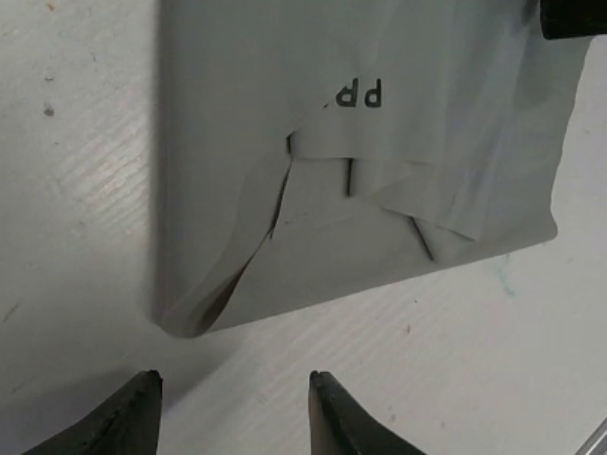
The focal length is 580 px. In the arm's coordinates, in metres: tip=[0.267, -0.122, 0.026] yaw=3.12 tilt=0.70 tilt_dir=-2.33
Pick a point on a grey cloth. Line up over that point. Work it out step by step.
Grey cloth: at (366, 94)
Where the gripper would land: (205, 348)
Gap right in the picture ≈ 0.053 m
Gap up in the picture ≈ 0.067 m
Picture right, in the arm's axes = (cos(yaw), sin(yaw)) = (cos(3.12), sin(3.12)) = (-1.000, 0.022)
Picture up, in the arm's axes = (-sin(yaw), cos(yaw)) = (-0.022, -1.000)
Move = gap right · picture right + gap up · picture up = 0.053 · (-1.000, 0.022) + 0.067 · (-0.022, -1.000) = (-0.054, -0.066) m
Goal = tip + move = (0.267, -0.122) + (-0.054, -0.066) = (0.213, -0.188) m
Distance to move = √((-0.054)² + (-0.066)²) = 0.085 m
Lined up before moving (within 0.02 m)? 0.085 ≥ 0.02, so no
